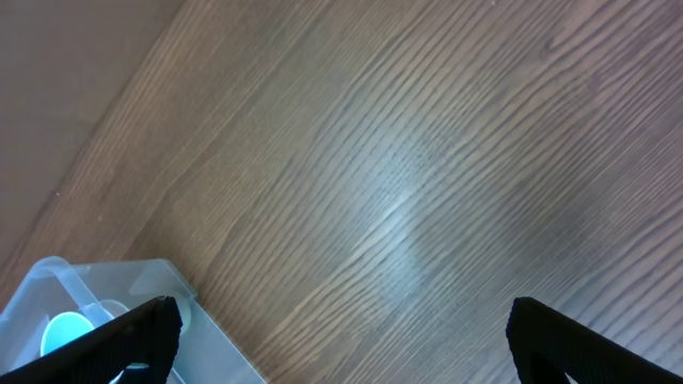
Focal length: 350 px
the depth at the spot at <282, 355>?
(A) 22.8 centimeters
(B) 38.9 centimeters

B

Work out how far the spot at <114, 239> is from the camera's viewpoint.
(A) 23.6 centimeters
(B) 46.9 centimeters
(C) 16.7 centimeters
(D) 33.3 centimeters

B

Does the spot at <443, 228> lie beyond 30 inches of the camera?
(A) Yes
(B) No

B

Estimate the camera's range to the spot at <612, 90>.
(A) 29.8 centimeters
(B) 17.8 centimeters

A

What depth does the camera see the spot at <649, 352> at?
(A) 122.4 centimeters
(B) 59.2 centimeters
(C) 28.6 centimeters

C

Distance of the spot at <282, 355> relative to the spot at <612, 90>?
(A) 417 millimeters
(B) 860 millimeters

A

